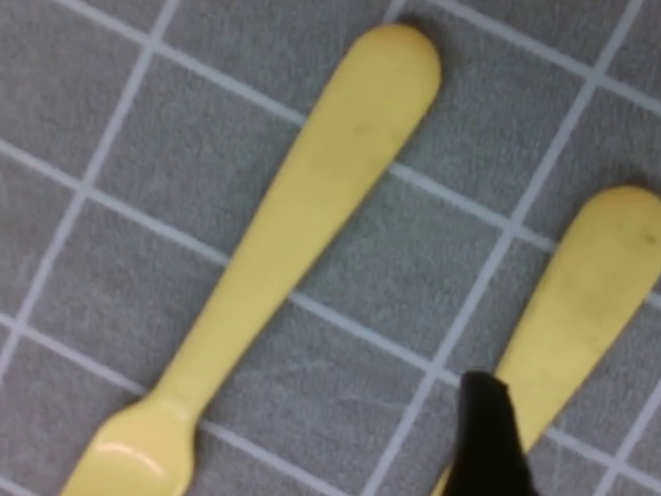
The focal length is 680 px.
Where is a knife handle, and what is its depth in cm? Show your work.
Location: (594, 292)
Edges: (536, 287), (614, 339)
Size in the image = sqrt((614 - 536)^2 + (339 - 287)^2) = 94 px
Actual size: about 2.0 cm
Depth = focal length * actual size / size in the image = 680 * 2.0 / 94 = 14.5 cm
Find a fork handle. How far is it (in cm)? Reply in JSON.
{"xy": [332, 176], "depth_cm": 15.1}
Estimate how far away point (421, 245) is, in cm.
16.0
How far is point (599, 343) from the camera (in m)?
0.151
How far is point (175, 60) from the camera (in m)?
0.160
